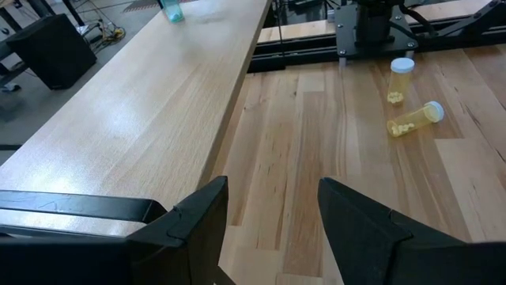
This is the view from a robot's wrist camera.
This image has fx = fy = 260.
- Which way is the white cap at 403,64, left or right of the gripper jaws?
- Right
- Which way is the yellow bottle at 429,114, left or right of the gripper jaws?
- Right
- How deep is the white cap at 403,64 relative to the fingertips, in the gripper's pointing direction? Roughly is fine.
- 24 cm
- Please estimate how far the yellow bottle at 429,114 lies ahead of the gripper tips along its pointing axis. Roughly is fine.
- 21 cm
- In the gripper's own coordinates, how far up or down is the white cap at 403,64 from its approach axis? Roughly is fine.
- Up 4 cm
